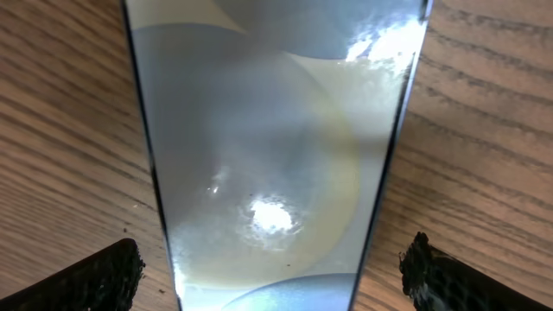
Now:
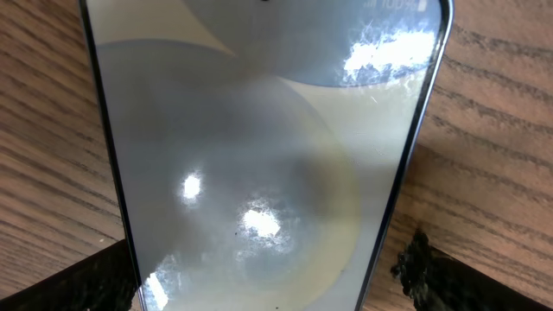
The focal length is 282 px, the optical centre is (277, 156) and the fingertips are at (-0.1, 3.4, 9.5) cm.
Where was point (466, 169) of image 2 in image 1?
[459, 136]
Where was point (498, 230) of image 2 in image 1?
[490, 193]
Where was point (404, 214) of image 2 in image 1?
[403, 179]
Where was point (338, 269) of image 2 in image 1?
[344, 227]
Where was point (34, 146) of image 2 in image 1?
[80, 121]
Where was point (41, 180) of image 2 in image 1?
[85, 152]
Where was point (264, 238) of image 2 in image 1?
[276, 199]
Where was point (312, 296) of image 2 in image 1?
[321, 254]
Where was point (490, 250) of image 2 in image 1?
[484, 213]
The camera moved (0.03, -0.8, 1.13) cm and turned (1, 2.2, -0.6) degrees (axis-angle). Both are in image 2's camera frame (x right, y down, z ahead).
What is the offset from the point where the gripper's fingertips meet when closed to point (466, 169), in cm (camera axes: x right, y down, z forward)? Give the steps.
Match in image 1: (459, 136)
Lens distortion: small
Corrected for the turn = (459, 136) rotated by (-1, -2.2, 0.6) degrees = (444, 143)
Parallax in y = 143 - 169 = -26 px
Pixels from centre = 143 - 156 = -13 px
Depth = (focal length * move down - pixels from centre * move ahead) / parallax = (282 * (-0.8) - (-13) * 1.13) / (-26) = (-225.6 - (-14.69)) / (-26) = -210.91 / (-26) = 8.1 cm
Right of the camera = (x - centre x) * depth / focal length = (466 - 277) * 8.1 / 282 = 5.4 cm
Down from the camera = (y - centre y) * depth / focal length = (169 - 156) * 8.1 / 282 = 0.4 cm
Offset = (right, down, depth) - fingertips = (5.4, 0.4, 8.1) - (-0.1, 3.4, 9.5) = (5.5, -3.0, -1.4) cm
Would the fingertips close on that exact spot? no
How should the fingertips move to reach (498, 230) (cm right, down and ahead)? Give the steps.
Match in image 1: (490, 193)
Lens distortion: small
Corrected for the turn = (490, 193) rotated by (-1, -2.2, 0.6) degrees = (474, 199)
Parallax in y = 199 - 230 = -31 px
Pixels from centre = 199 - 156 = 43 px
Depth = (focal length * move down - pixels from centre * move ahead) / parallax = (282 * (-0.8) - 43 * 1.13) / (-31) = (-225.6 - 48.59) / (-31) = -274.19 / (-31) = 8.8 cm
Right of the camera ≈ 7.0 cm
Down from the camera ≈ 2.4 cm
Offset = (right, down, depth) - fingertips = (7.0, 2.4, 8.8) - (-0.1, 3.4, 9.5) = (7.1, -1.0, -0.7) cm
Would the fingertips close on that exact spot? no
